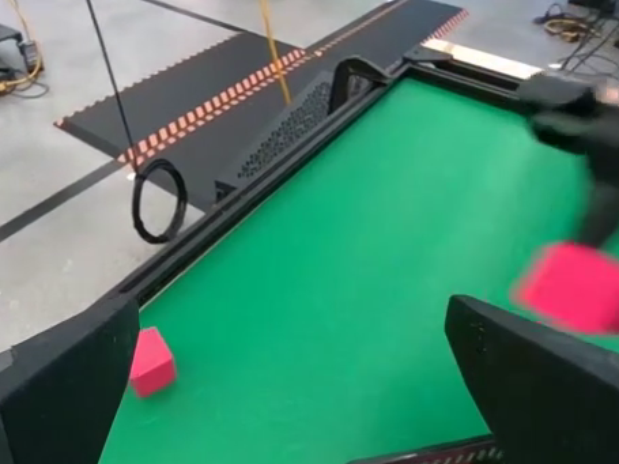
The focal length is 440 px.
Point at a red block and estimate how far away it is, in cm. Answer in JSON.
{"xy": [153, 370], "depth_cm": 29.5}
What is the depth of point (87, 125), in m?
2.07
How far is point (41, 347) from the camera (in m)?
0.08
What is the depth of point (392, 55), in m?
2.69
